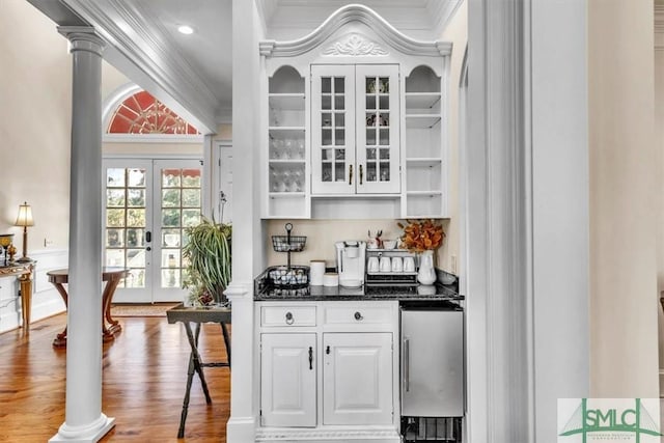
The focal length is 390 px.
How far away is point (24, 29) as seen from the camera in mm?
4980

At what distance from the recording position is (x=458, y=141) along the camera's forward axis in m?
2.54

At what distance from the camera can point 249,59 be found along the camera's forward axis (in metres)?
2.37

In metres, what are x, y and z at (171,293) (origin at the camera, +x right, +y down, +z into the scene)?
(-2.52, 1.13, 6.14)

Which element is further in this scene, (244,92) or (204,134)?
(204,134)

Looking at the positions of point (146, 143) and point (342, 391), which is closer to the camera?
point (342, 391)

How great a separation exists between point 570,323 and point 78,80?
9.40ft

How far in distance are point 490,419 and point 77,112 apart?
9.08 ft

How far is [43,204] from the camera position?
536 centimetres

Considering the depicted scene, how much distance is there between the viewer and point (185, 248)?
2.69m

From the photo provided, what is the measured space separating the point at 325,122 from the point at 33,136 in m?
4.60

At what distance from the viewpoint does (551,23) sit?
0.40 metres

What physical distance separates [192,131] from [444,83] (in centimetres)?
473

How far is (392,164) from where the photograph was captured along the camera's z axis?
2750 mm

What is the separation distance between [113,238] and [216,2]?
4.67m

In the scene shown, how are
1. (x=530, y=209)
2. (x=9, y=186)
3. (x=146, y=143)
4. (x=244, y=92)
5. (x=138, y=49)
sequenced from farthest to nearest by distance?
(x=146, y=143), (x=9, y=186), (x=138, y=49), (x=244, y=92), (x=530, y=209)

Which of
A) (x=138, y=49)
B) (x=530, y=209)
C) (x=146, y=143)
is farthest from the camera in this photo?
(x=146, y=143)

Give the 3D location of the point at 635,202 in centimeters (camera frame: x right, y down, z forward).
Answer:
(30, -2, 39)

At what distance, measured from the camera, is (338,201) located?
3.06 metres

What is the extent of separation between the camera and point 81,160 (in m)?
2.39

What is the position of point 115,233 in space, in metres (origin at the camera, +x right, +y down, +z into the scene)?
(-3.44, 0.20, 6.21)

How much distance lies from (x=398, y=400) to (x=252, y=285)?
113 centimetres
